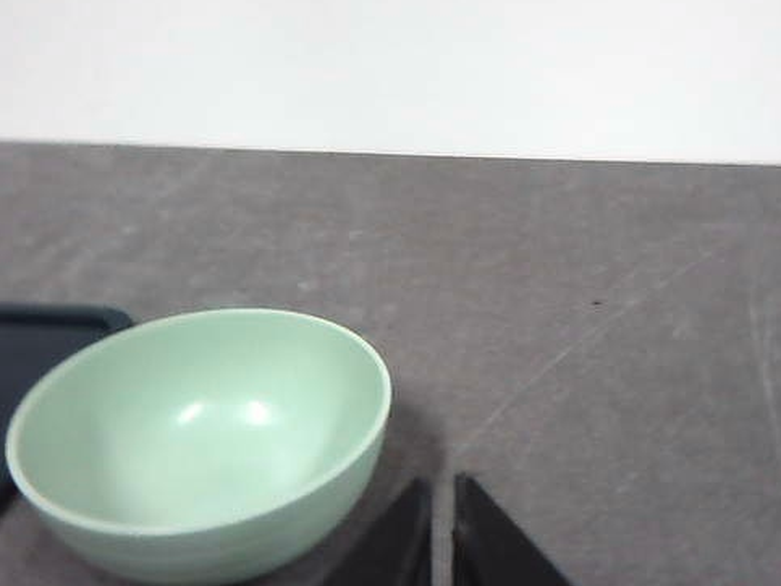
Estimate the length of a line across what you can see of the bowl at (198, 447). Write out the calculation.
Physical span ~ 12.7 cm
Edges: (7, 448), (379, 448)
Span in pixels = 379 - 7 = 372 px
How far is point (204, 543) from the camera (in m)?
0.224
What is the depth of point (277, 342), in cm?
34.2
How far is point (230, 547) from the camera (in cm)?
23.0
